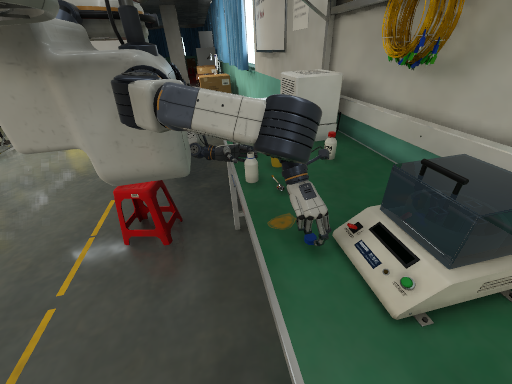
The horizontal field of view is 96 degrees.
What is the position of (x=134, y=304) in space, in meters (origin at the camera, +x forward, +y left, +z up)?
(1.356, 0.718, -0.665)

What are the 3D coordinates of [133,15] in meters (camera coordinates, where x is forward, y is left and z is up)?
(0.473, 0.253, 0.364)

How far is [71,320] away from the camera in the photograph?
1.291m

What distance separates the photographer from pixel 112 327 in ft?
4.093

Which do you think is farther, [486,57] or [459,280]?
[486,57]

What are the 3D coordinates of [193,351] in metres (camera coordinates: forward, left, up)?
(1.130, 0.308, -0.786)

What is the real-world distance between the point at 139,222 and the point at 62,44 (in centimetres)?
178.9

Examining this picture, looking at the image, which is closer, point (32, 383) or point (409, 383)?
point (409, 383)

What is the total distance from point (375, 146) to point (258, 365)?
1.180 metres

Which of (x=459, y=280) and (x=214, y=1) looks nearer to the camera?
(x=459, y=280)

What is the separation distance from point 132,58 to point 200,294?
4.283 ft

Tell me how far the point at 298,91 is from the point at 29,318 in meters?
1.937

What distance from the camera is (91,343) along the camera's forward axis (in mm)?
1183

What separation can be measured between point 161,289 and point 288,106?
1496 mm

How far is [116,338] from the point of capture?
119.8 cm

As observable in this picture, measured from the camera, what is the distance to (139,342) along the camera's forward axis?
1176mm

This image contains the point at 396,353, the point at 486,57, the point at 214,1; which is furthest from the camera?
the point at 214,1

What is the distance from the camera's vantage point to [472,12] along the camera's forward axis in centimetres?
65.3

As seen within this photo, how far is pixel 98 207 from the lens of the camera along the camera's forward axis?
7.355ft

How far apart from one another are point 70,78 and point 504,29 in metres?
1.016

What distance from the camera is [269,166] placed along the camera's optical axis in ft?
3.357

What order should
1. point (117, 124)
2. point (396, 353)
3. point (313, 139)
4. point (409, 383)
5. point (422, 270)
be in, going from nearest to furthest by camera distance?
point (313, 139), point (409, 383), point (396, 353), point (422, 270), point (117, 124)

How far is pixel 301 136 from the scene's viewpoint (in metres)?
0.286
